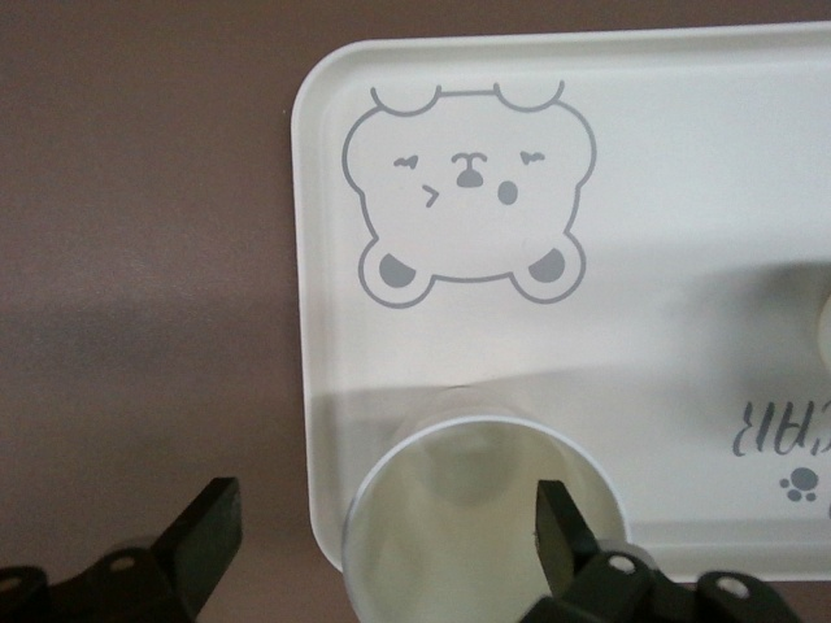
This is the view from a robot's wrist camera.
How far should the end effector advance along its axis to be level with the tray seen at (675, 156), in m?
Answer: 0.051 m
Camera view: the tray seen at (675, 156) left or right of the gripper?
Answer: right
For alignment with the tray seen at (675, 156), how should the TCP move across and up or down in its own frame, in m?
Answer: right 0.115 m, then up 0.124 m
